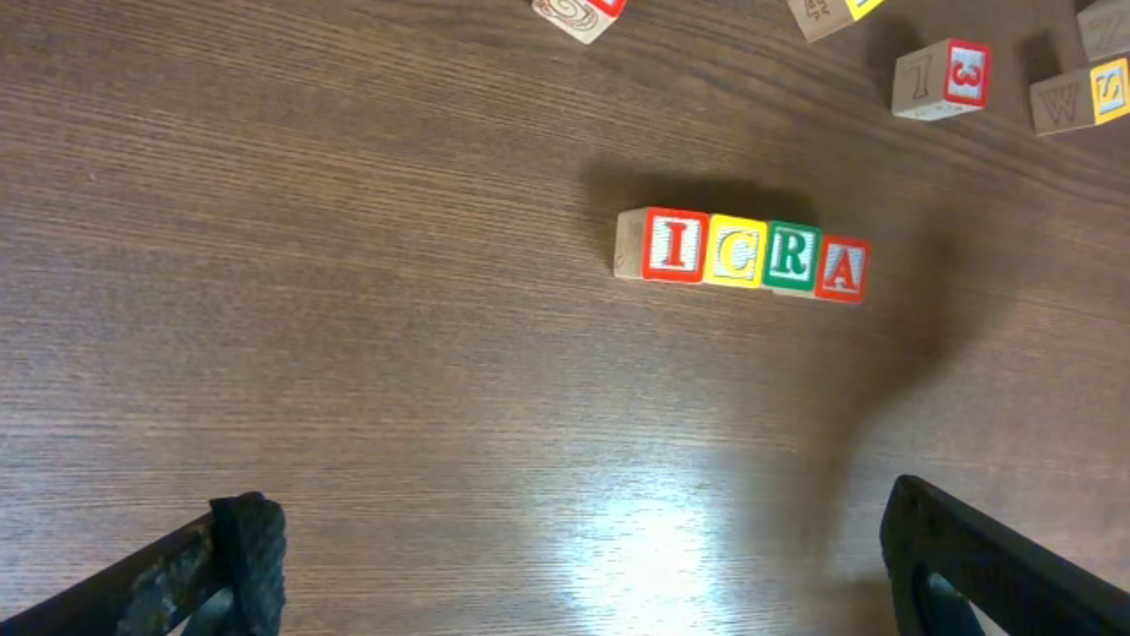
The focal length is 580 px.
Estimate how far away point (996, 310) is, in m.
0.352
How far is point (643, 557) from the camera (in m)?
0.289
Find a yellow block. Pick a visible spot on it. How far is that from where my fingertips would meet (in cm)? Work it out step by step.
Where the fingertips would meet: at (560, 522), depth ≈ 9.5 cm
Yellow block: at (735, 241), depth ≈ 25.2 cm
Forward = object depth - fingertip depth = 25.2 - 9.5 = 15.7 cm
Right of the fingertips ≈ 7.5 cm
Down from the fingertips ≈ -6.8 cm
Distance = sqrt(forward^2 + right^2 + down^2) = sqrt(15.7^2 + 7.5^2 + (-6.8)^2) = 18.7 cm
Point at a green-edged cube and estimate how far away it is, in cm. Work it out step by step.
Location: (795, 239)
Opposite edges: (788, 291), (797, 225)
Apparent size = sqrt((797 - 788)^2 + (291 - 225)^2) = 67 px
Real size ≈ 3.0 cm
Depth = focal length * real size / apparent size = 580 * 3.0 / 67 = 26.0 cm
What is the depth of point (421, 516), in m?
0.251
